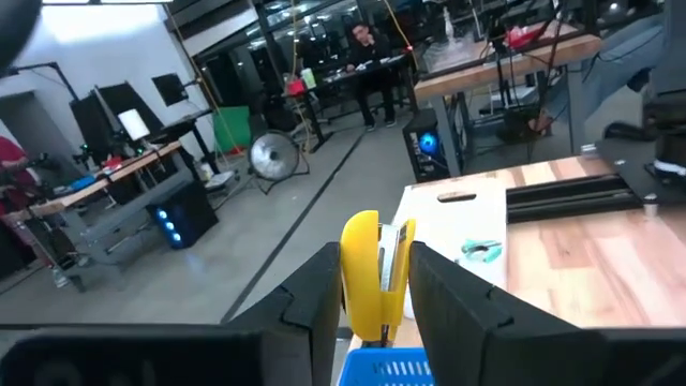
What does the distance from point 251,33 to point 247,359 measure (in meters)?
5.621

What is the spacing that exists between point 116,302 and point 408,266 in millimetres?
3163

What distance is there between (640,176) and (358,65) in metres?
3.627

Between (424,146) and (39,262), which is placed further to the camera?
(39,262)

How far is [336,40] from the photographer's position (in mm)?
4423

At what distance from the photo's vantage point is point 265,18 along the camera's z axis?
4.591 m

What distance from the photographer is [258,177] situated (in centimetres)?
373.5

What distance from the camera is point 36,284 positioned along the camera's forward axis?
3.587m

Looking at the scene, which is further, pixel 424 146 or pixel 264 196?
pixel 264 196

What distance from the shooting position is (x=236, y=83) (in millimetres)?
5184

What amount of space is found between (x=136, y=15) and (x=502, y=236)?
5549mm

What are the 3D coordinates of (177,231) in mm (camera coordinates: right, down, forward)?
(-1455, 301, 2997)

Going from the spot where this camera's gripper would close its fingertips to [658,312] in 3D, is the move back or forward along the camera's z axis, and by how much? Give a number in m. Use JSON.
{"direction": "forward", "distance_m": 0.208}

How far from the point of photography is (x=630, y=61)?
152.6 centimetres

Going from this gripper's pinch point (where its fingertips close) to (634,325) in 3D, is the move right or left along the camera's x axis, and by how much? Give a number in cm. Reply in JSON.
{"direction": "right", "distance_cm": 25.5}

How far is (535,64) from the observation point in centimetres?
144.9

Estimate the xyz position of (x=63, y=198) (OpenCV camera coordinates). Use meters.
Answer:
(-2.052, 0.019, 2.503)

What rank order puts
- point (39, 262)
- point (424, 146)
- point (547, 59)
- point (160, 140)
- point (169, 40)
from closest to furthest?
point (547, 59) < point (424, 146) < point (160, 140) < point (39, 262) < point (169, 40)

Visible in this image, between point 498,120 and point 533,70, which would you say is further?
point 498,120

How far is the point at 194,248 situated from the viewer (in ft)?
10.008

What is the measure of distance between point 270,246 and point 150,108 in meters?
2.163

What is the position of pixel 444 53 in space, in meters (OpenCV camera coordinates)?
(0.584, -0.845, 2.039)

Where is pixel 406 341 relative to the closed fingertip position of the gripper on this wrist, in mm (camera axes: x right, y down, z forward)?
(59, 143, 277)

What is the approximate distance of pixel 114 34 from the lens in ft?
13.916

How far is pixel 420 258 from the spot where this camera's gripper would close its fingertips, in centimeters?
2.0

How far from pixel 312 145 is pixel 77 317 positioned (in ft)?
9.746

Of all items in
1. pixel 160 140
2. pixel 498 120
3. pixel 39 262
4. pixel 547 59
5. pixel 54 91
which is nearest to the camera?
pixel 547 59
